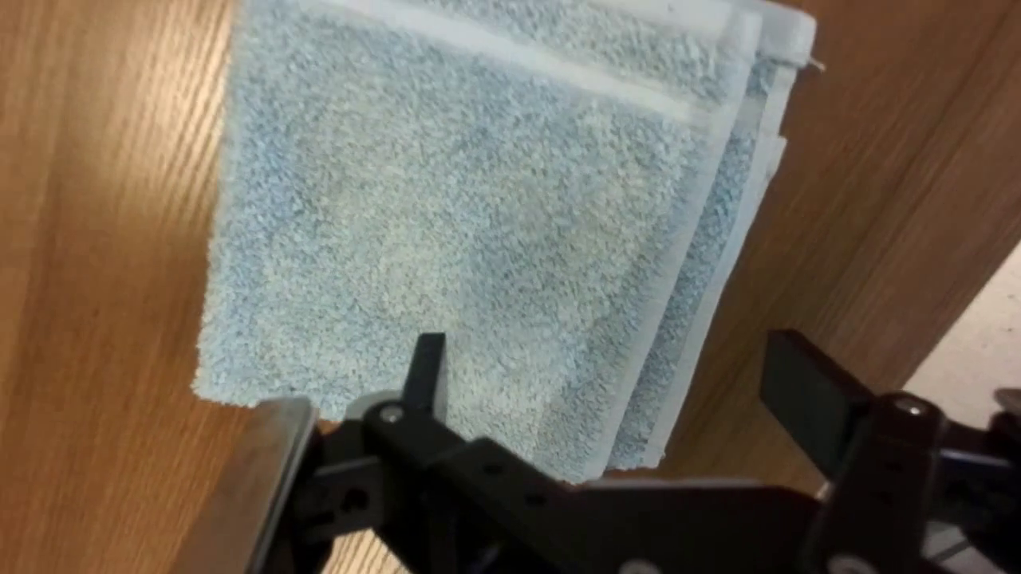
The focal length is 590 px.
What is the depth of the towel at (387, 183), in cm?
20.0
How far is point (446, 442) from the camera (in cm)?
10.4
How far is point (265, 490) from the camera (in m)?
0.09
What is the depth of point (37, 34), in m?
0.18
